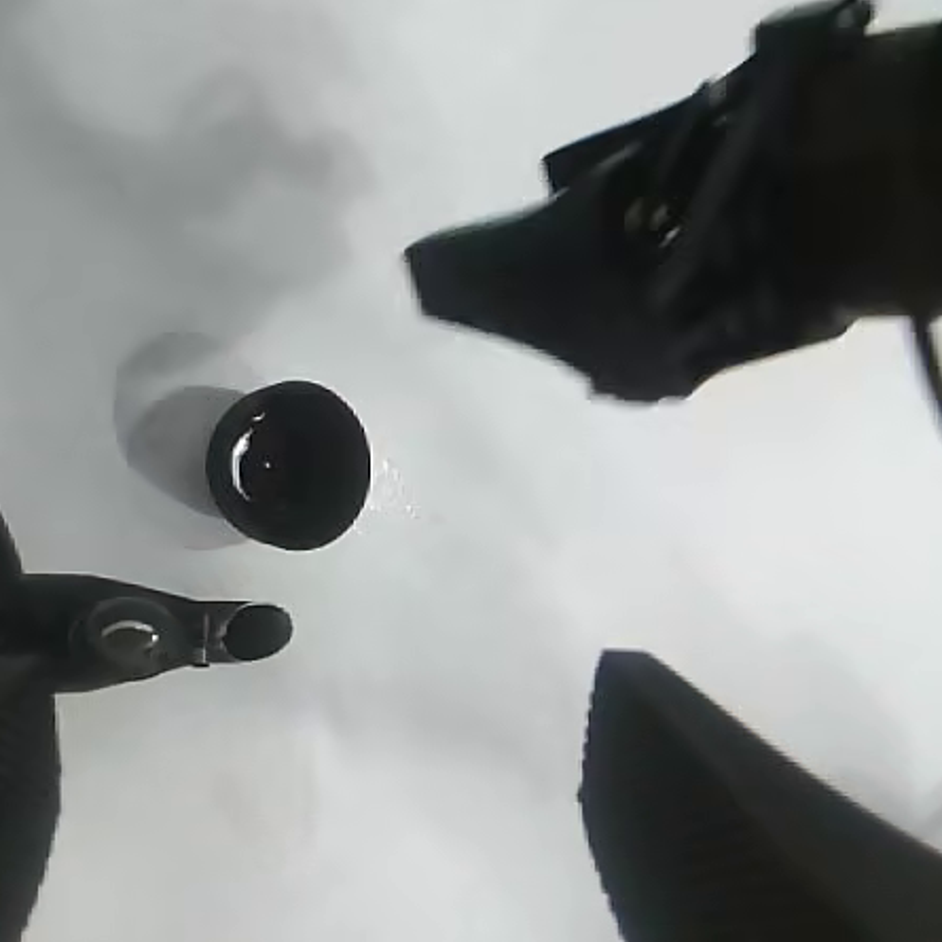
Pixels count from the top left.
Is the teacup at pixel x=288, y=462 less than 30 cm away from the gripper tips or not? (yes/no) yes
